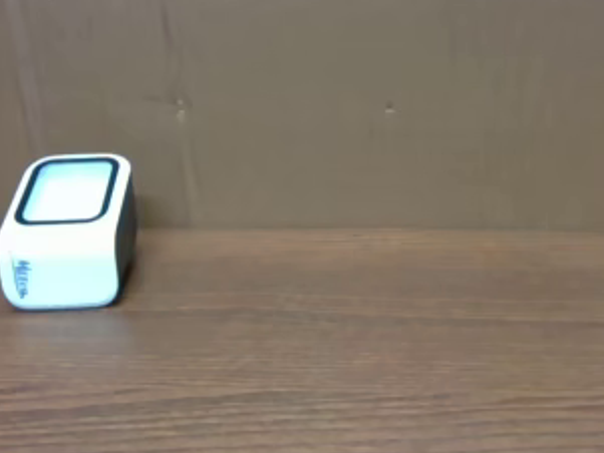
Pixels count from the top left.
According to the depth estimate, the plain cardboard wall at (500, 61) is 57 centimetres from the camera.
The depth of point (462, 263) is 56 centimetres.
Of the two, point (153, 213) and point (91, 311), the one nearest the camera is point (91, 311).
